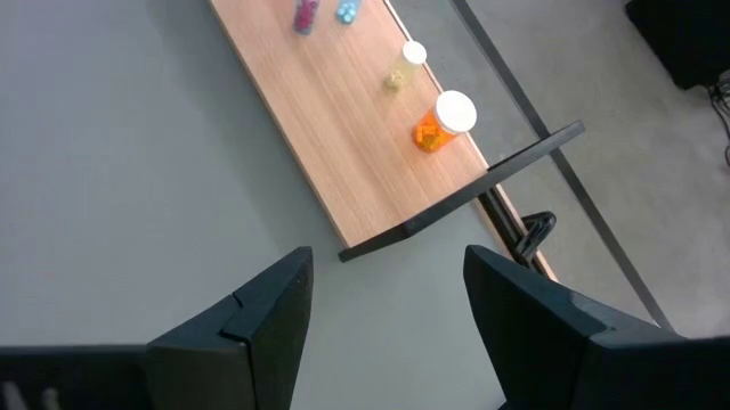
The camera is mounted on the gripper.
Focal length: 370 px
Input: Which of the gripper's sides, right or left, faces away from the pale yellow bottle at pixel (412, 58) from the wrist camera's view?
Output: Left.
Input: If a vertical line through the gripper splits the frame and I delete the piece lacking the orange bottle at pixel (447, 121), is it the right or left piece that gets deleted?
Output: Left.
Input: If the gripper's shell got scuffed by the orange bottle at pixel (447, 121), which side, left or right in the camera's view, would the scuff least likely be on?
Output: Left.
